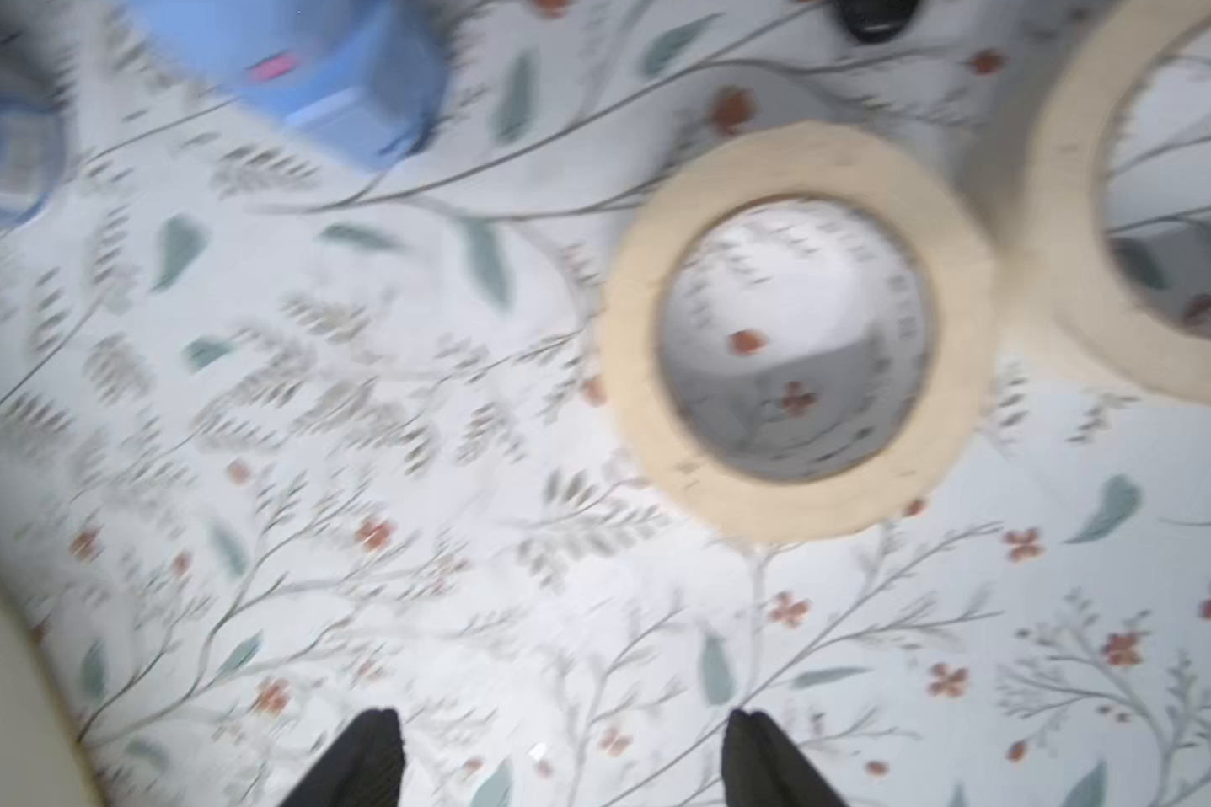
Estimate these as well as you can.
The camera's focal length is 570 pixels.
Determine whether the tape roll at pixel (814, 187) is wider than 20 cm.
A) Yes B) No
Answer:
B
